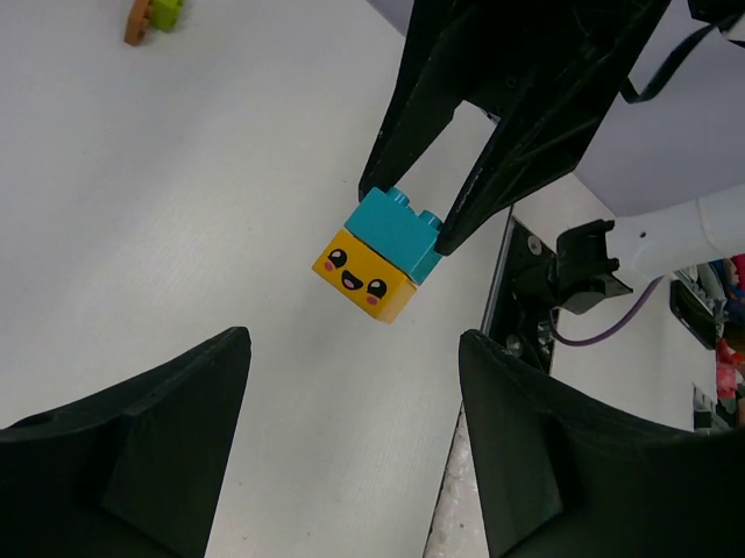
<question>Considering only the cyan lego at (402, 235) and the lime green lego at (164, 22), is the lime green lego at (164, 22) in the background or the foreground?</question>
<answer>the background</answer>
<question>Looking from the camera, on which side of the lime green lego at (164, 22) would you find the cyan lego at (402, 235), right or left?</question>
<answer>right</answer>
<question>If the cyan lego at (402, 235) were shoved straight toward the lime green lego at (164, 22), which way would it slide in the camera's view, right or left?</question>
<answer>left</answer>
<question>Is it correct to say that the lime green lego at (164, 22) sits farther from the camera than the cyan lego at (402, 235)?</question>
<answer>yes</answer>
